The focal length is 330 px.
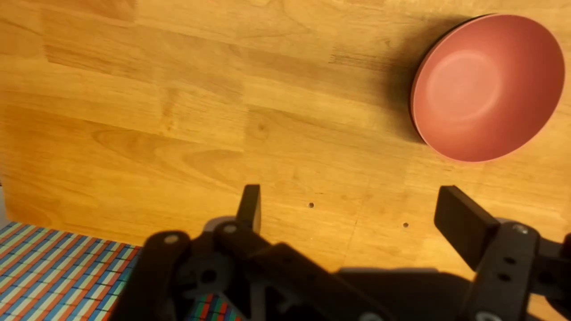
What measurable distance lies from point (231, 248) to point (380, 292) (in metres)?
0.047

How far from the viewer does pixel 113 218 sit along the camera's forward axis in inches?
22.49

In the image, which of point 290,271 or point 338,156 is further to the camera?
point 338,156

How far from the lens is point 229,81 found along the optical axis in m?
0.468

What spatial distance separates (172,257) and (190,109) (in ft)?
1.373

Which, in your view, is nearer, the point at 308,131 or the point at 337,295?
the point at 337,295

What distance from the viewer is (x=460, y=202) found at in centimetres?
13.9

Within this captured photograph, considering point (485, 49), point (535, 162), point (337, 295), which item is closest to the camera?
point (337, 295)

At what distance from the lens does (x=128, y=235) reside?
583mm

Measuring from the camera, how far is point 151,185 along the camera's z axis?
0.542m

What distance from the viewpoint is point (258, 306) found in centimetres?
9.8

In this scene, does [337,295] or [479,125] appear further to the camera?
[479,125]

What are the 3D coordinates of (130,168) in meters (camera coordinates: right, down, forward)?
(-0.254, 0.011, 0.532)

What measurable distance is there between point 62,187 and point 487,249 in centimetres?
63.3

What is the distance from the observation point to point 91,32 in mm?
455

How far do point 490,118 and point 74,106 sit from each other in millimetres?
606

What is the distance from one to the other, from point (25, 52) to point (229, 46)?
298 mm

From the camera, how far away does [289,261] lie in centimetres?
9.1

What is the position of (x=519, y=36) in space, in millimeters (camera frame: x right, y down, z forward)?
(281, -151, 394)

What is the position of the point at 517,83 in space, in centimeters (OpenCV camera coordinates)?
(30.2, -10.2, 42.8)

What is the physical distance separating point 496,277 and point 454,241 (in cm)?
6.3

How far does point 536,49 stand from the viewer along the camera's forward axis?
0.395m

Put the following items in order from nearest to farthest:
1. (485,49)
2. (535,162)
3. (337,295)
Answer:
(337,295), (485,49), (535,162)
